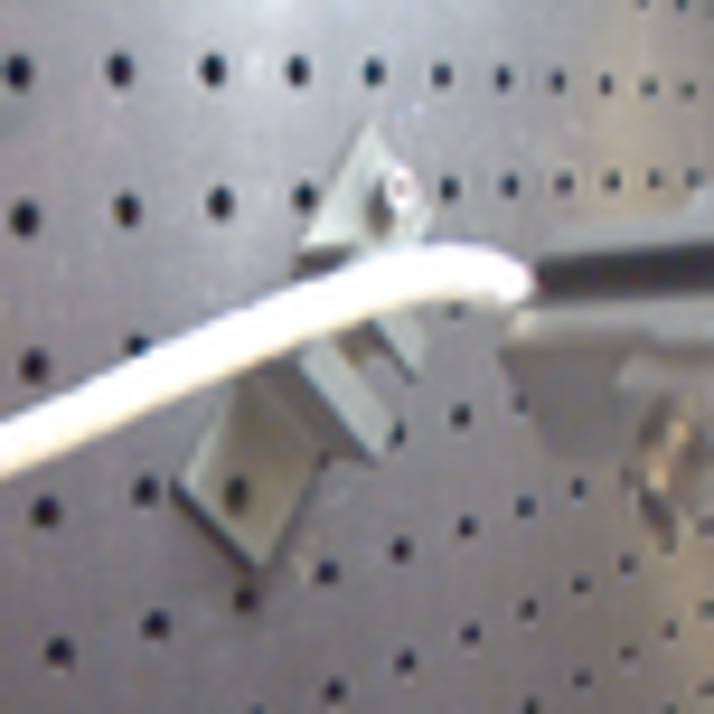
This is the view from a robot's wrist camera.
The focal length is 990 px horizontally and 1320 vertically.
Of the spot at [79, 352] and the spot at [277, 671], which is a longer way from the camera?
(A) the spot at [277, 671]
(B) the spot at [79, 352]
A
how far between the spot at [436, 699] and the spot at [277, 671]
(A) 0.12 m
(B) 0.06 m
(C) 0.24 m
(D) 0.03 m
B
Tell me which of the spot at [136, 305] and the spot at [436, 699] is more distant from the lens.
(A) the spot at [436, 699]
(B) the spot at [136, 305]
A
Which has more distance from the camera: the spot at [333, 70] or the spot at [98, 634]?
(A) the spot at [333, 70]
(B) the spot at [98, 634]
A
